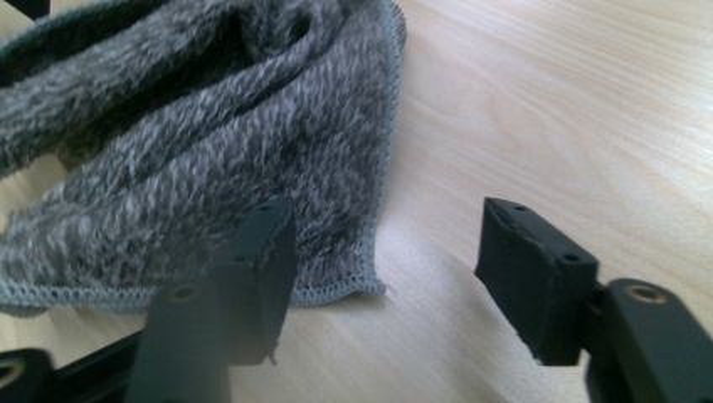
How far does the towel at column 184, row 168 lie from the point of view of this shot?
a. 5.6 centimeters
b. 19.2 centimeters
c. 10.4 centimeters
c
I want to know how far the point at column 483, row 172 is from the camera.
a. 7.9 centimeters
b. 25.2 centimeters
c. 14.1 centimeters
c
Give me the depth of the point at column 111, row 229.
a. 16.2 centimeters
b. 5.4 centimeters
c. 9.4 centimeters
c
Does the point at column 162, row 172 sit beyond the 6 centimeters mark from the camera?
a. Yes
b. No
a
